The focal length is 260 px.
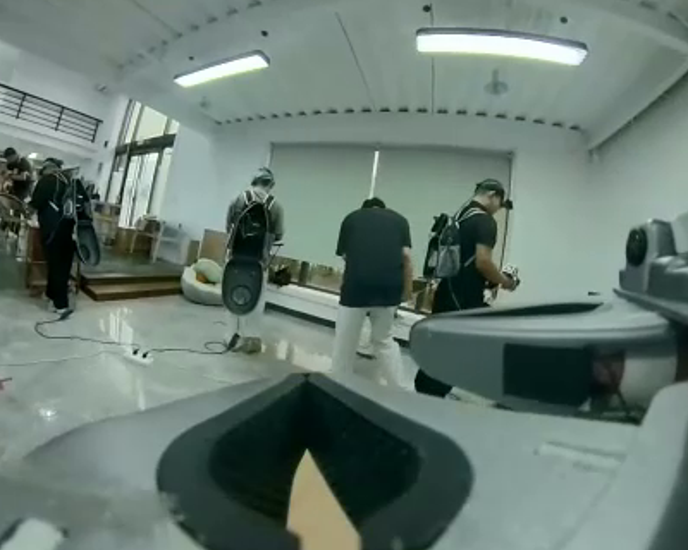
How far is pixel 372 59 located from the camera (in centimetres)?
197.8

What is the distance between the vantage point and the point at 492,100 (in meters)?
2.325

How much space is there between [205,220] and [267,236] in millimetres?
2618

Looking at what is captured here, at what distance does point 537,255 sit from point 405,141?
2.062 meters

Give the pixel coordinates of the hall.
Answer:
[372, 270]

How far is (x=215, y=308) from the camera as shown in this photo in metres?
3.045

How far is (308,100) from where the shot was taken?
284.7 centimetres

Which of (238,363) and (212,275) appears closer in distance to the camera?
(238,363)

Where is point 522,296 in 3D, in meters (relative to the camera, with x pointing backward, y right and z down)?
(-2.780, 2.036, 0.274)

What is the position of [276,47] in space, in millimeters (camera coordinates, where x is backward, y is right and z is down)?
(-1838, -562, -2127)

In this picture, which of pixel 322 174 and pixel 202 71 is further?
pixel 322 174

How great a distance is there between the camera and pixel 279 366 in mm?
2047

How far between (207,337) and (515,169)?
3781 mm

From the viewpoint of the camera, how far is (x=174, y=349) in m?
1.773

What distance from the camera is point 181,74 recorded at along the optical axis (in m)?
1.810

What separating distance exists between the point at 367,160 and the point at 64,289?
3.796m

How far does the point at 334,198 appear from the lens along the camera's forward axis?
350.9 centimetres

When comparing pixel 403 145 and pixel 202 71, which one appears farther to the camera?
pixel 403 145
